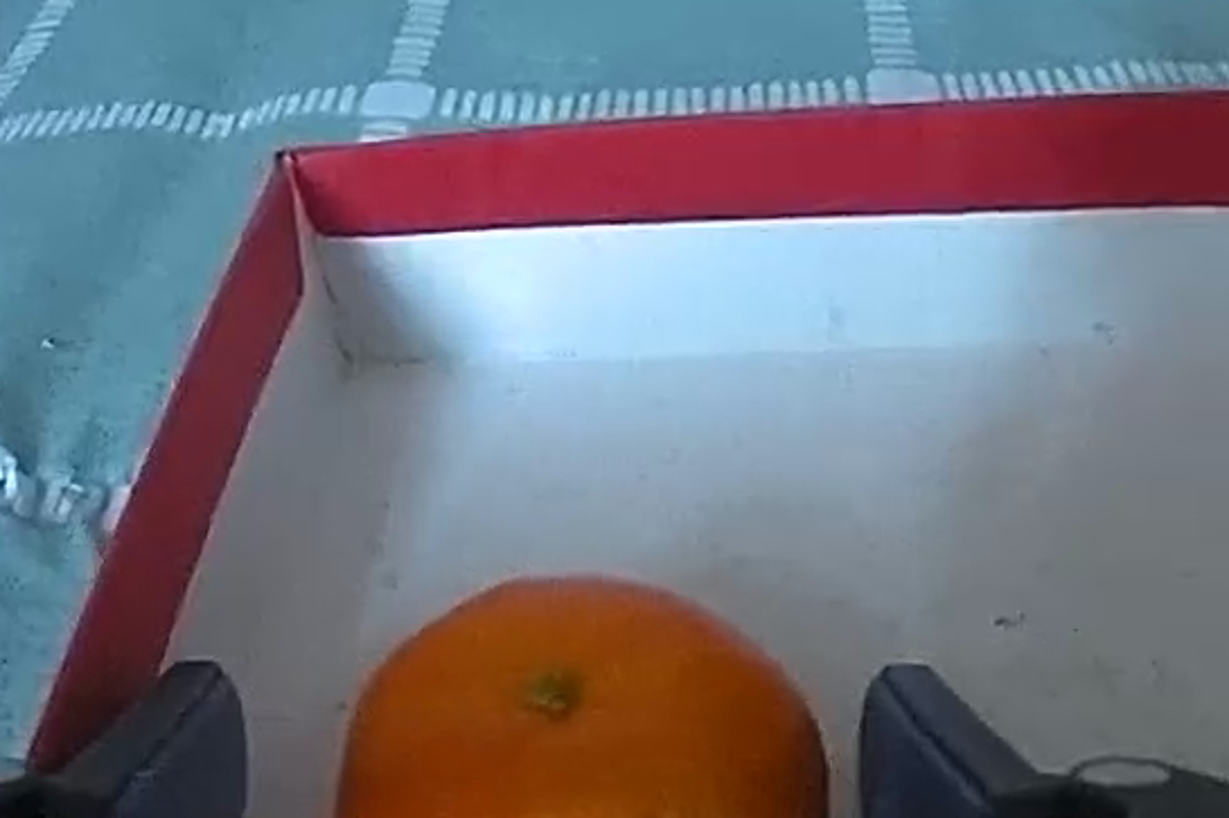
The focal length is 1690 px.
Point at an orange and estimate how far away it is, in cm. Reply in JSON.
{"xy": [582, 789], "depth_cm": 13.2}
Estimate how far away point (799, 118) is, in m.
0.218
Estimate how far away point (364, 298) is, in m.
0.230
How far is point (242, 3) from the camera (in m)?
0.348
